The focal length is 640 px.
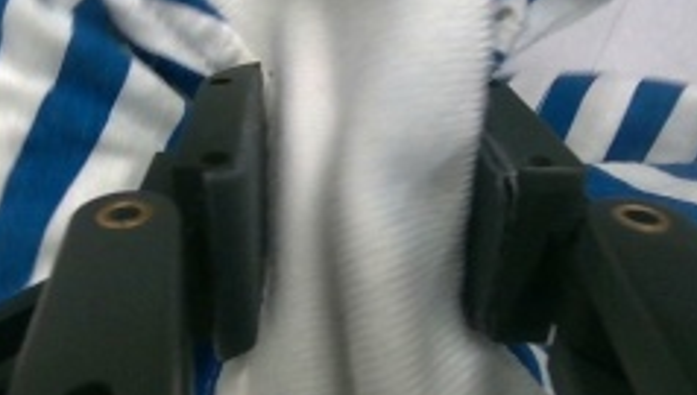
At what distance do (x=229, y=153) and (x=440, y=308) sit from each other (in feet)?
0.121

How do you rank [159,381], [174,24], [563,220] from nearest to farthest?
[159,381]
[563,220]
[174,24]

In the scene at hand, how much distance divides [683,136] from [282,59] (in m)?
0.099

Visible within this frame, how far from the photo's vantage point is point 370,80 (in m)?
0.090

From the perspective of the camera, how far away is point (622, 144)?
151mm

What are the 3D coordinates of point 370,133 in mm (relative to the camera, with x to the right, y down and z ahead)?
(3, -9, 89)

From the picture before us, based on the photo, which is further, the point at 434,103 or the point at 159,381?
the point at 434,103

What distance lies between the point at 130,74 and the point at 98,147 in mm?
14

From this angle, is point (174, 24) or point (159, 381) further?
point (174, 24)

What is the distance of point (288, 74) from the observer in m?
0.099

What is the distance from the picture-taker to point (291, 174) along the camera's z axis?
9.5 cm

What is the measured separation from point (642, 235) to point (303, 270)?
0.045 meters

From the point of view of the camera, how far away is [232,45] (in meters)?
0.103

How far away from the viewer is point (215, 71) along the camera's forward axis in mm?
105

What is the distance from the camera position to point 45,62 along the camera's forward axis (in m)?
0.104

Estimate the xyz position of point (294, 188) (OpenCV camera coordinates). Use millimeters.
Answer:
(-8, -1, 95)

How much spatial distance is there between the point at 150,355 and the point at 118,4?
7.0cm

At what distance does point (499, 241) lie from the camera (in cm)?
8.2

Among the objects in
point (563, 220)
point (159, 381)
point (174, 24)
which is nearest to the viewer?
point (159, 381)

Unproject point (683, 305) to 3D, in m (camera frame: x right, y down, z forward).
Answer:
(0.033, 0.011, 0.064)

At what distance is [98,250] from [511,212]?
0.159 ft

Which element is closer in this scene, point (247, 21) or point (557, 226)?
point (557, 226)

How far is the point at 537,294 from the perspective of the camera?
85mm
